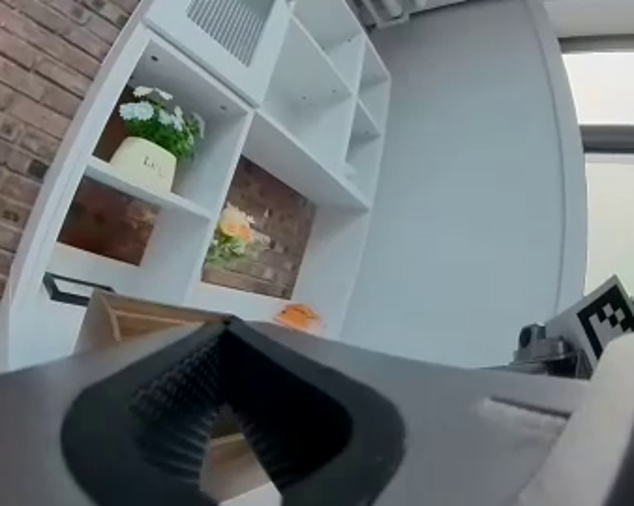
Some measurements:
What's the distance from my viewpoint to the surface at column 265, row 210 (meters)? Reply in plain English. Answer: The estimated depth of the surface at column 265, row 210 from the camera is 1.106m.
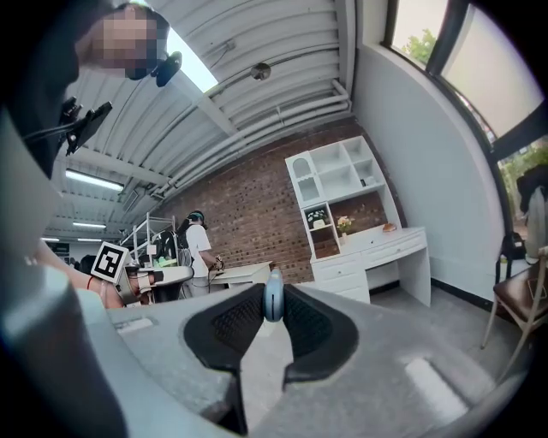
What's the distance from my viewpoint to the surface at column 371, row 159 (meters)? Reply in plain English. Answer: The estimated depth of the surface at column 371, row 159 from the camera is 1.192m.
